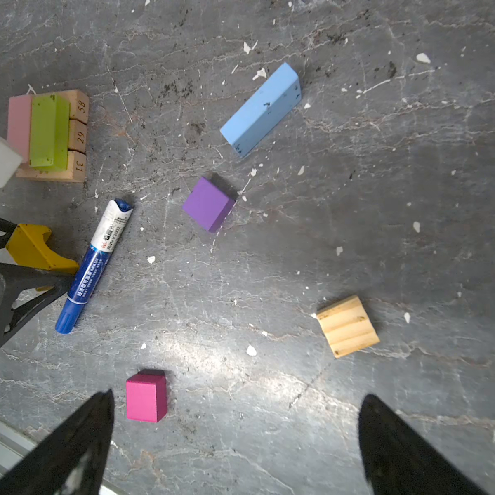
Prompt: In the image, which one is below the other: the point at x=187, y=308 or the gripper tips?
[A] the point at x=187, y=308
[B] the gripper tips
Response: B

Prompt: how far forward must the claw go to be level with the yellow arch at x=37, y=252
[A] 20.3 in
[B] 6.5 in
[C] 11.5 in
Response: B

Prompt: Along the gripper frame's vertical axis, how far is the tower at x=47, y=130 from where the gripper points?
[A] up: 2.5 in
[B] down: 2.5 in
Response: A

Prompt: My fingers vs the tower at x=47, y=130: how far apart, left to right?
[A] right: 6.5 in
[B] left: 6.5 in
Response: B

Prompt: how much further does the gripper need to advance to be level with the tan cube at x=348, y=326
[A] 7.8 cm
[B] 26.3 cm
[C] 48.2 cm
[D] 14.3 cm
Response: A

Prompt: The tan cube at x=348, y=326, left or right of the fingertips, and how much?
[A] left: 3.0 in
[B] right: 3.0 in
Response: B

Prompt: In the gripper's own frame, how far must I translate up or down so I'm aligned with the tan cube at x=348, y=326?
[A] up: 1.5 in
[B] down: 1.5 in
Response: B

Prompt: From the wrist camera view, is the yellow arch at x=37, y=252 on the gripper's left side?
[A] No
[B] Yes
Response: B

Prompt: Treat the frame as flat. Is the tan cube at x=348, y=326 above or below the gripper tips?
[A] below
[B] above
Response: B

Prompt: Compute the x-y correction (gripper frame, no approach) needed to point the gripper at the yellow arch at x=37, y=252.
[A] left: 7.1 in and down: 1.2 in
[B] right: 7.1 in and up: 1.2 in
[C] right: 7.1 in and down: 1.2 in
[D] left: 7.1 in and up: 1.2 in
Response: A

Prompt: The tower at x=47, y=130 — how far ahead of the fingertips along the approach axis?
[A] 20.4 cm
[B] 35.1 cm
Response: A

